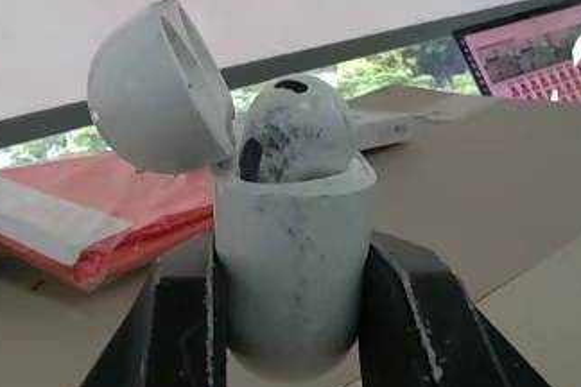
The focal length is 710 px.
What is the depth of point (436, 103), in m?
0.717
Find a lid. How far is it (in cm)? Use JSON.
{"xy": [162, 108], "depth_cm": 7.9}
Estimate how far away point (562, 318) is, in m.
0.321
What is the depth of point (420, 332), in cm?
7.1
